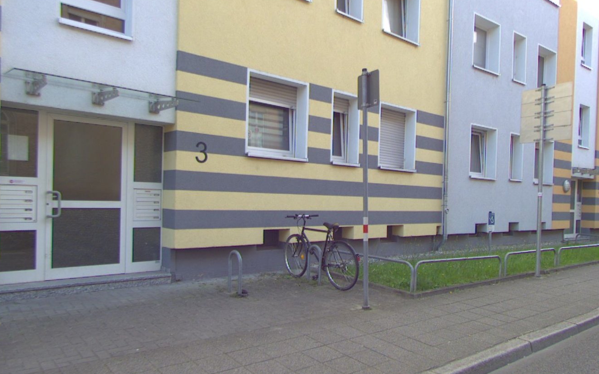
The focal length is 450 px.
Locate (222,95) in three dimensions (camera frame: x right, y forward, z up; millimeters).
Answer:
(-1189, 7066, 1357)

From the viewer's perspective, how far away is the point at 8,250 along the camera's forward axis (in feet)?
18.7

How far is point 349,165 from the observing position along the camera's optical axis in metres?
8.87

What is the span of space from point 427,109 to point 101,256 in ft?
24.5

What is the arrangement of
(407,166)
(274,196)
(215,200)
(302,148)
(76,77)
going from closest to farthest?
(76,77), (215,200), (274,196), (302,148), (407,166)

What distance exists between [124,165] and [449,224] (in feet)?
24.9

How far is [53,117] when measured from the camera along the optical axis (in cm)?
604

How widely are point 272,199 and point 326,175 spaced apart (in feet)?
4.32

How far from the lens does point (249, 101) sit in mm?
7957

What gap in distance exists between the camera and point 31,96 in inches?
219

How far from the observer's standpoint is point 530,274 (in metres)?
8.24

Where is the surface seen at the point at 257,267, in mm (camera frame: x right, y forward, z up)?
(-711, 7683, -1322)

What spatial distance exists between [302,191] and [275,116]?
4.76ft

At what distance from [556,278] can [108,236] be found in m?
7.54

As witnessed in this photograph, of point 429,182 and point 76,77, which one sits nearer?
point 76,77

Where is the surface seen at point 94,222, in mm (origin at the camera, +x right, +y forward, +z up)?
(-2807, 6313, -470)

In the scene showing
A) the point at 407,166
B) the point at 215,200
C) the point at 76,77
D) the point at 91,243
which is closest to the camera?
the point at 76,77

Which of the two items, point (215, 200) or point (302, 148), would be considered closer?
point (215, 200)

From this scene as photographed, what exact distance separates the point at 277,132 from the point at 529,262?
5827 millimetres

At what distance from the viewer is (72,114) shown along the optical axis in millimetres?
6160

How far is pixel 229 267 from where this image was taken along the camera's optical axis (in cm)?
622

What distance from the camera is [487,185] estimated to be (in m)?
11.9

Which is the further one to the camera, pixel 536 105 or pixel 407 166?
pixel 407 166
